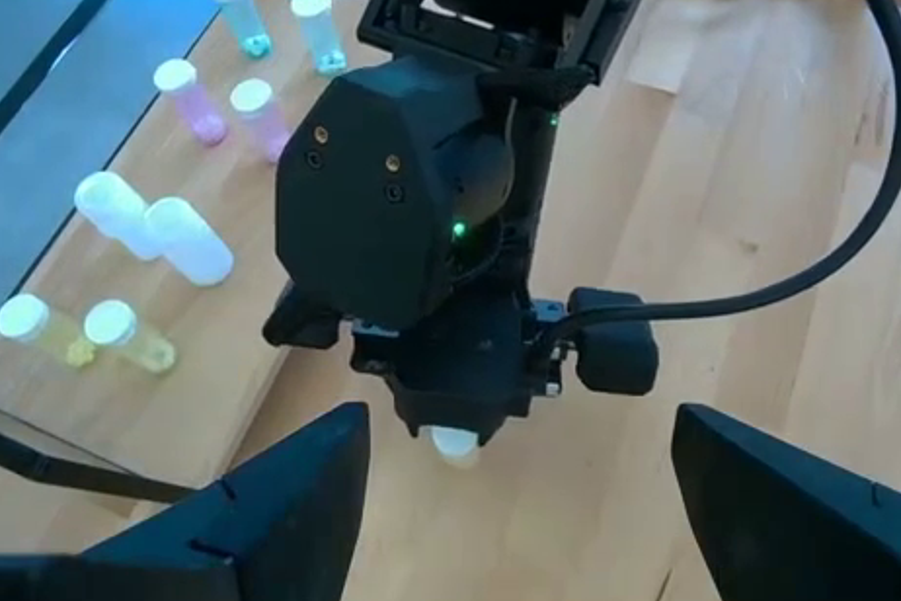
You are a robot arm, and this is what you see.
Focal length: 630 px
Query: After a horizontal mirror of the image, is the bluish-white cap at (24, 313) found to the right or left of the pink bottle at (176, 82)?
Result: right
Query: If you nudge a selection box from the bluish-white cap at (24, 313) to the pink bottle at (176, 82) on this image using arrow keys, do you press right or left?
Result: right
